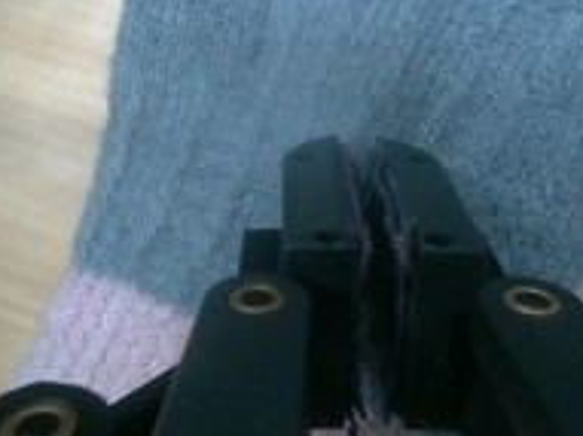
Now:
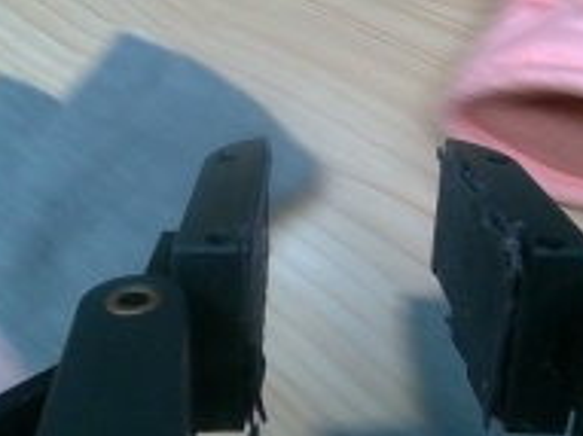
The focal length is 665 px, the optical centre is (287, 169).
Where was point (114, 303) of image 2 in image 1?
on the gripper
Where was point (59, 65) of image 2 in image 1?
hidden
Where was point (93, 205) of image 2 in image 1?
hidden
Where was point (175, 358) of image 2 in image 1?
on the gripper
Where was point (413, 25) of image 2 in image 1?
out of view
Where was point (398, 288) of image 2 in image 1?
out of view
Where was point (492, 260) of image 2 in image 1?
on the gripper
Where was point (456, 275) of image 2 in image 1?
on the gripper
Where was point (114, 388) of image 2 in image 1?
on the gripper
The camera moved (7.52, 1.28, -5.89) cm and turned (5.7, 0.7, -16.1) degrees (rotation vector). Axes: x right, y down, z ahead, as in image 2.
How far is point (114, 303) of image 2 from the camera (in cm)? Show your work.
In image 1: it moves with the camera, so can't triangulate
Depth by eye ≈ 7.1 cm
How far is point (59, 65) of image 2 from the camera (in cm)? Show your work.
In image 1: hidden, so can't triangulate
Depth by eye ≈ 24.3 cm
